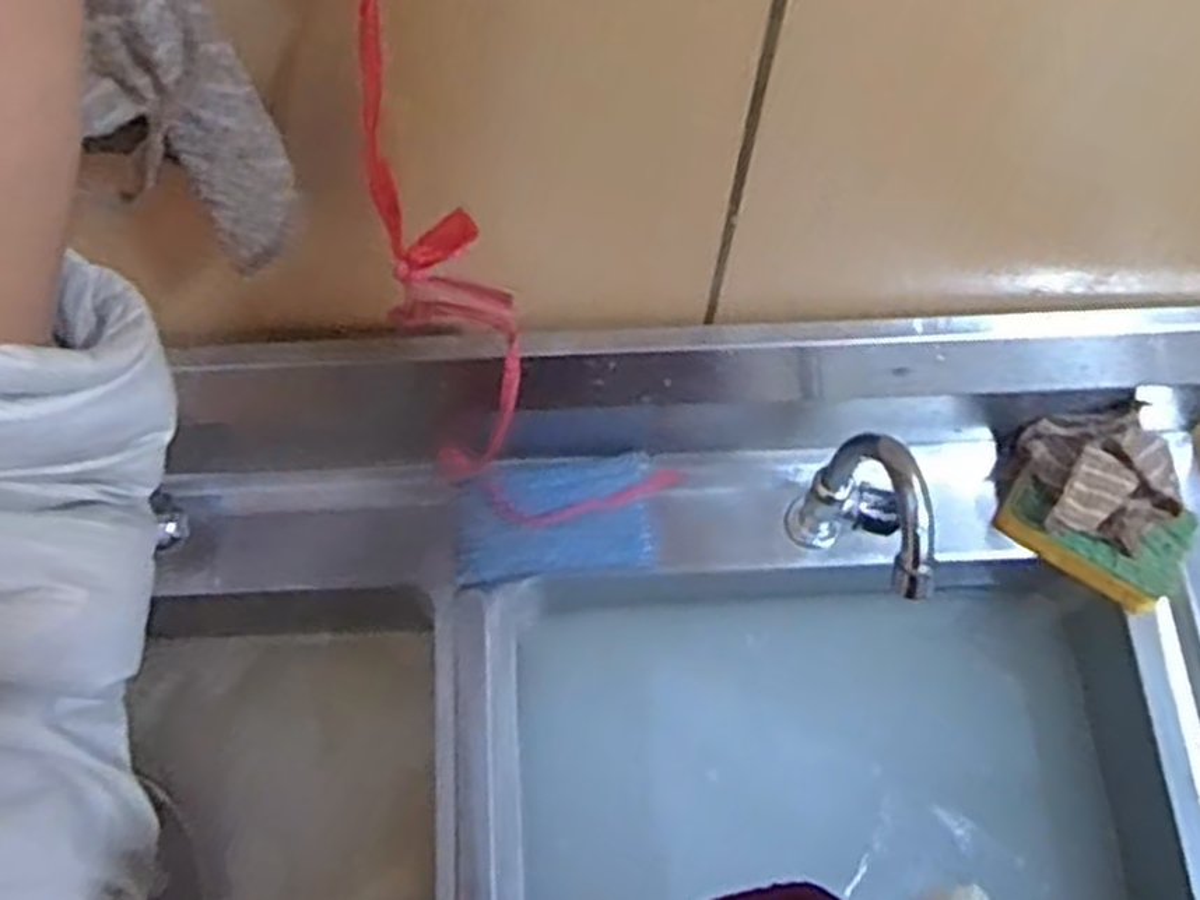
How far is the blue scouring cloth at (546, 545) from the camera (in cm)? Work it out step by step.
Edge pixels: (456, 531), (650, 509)
Actual span ≈ 12.8 cm
Span in pixels = √((650 − 456)² + (531 − 509)²) = 195 px
Focal length ≈ 1080 px
Depth = focal length × actual span / span in pixels = 1080 × 12.8 / 195 = 70.9 cm
